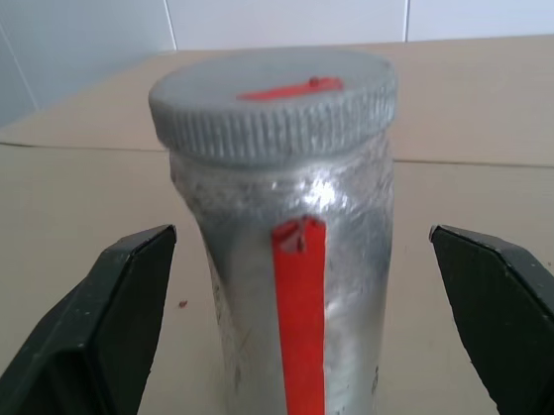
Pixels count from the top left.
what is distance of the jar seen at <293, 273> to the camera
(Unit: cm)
7.2 centimetres
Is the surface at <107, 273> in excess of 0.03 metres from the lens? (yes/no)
yes
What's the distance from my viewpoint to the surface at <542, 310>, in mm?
63 millimetres
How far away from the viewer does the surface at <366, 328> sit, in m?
0.099 metres
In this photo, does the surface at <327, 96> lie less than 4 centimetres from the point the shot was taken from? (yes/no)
no
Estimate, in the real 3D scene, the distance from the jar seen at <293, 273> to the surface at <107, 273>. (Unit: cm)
3.4 centimetres
